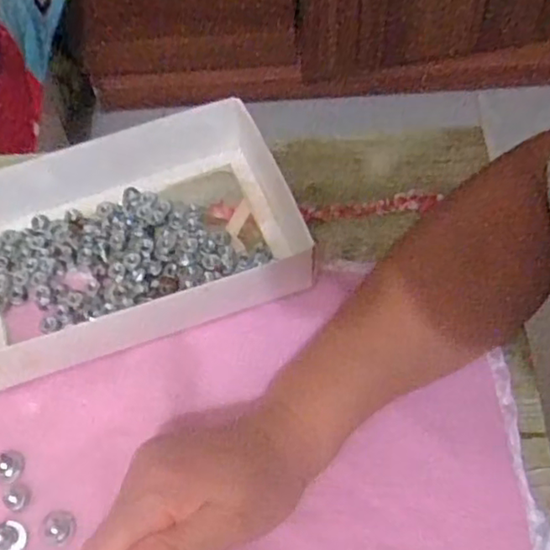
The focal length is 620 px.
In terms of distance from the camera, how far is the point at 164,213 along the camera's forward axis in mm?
422

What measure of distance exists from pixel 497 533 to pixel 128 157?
32.0cm

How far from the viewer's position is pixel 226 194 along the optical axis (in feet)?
1.442

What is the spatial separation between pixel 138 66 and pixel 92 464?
1.713 metres

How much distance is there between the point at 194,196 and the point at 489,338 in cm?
21.4

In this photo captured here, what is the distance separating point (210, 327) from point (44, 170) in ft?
0.498

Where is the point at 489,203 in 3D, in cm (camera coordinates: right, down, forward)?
(11.3, -3.6, 34.6)

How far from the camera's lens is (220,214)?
1.401 ft

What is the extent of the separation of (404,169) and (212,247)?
0.473 ft

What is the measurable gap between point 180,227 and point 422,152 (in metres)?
0.175

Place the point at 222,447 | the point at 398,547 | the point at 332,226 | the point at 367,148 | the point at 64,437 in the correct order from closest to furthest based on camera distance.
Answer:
the point at 222,447 < the point at 398,547 < the point at 64,437 < the point at 332,226 < the point at 367,148

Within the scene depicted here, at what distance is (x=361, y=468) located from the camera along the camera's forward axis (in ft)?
1.029

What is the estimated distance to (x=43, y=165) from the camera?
407mm

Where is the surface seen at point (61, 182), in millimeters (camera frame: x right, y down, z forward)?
(-141, -59, 420)

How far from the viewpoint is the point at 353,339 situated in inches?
12.00

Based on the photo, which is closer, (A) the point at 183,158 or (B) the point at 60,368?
(B) the point at 60,368

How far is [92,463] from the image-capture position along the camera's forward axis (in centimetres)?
31.8

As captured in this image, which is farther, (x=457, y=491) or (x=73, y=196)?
(x=73, y=196)

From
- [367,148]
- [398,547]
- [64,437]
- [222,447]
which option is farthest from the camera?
[367,148]

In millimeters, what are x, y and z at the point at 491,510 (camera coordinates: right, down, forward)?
(107, 116, 299)

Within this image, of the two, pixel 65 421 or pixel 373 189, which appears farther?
pixel 373 189

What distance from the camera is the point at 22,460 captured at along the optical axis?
325mm

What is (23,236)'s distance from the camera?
1.369 ft
